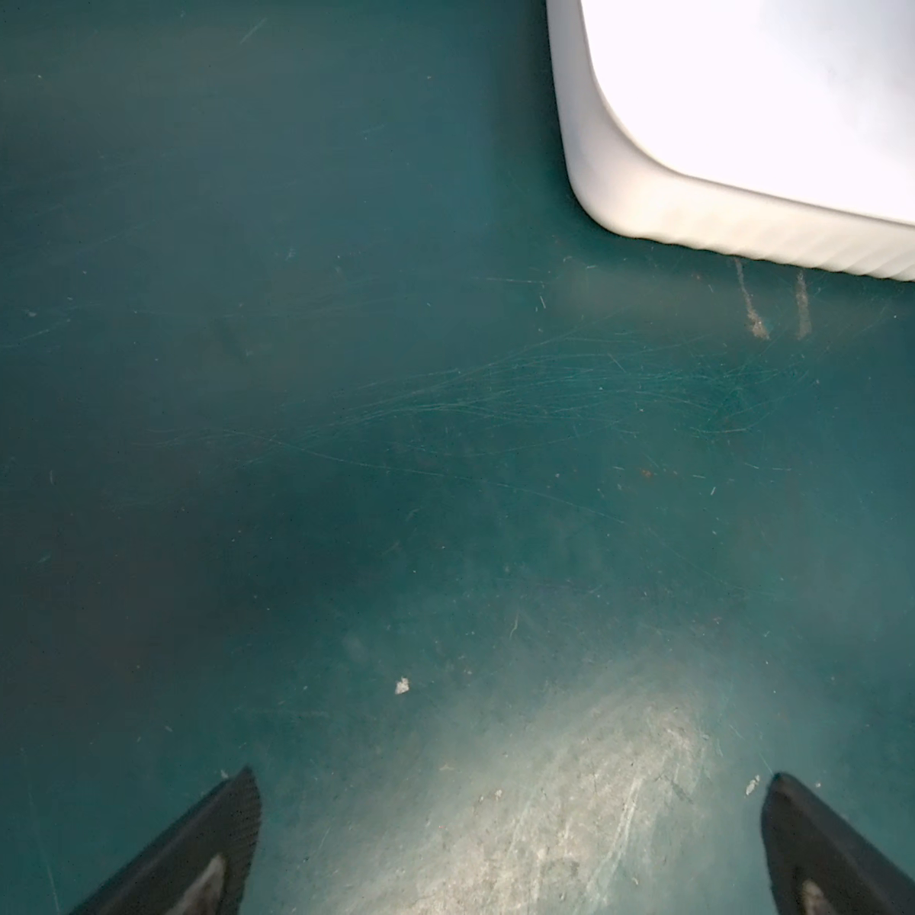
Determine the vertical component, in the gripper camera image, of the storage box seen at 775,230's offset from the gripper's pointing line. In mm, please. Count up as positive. 79
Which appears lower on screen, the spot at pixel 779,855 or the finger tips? the spot at pixel 779,855
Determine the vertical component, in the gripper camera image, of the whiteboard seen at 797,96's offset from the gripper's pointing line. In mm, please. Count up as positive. 151
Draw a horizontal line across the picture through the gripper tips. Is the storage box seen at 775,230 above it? yes
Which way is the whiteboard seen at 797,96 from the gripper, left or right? right
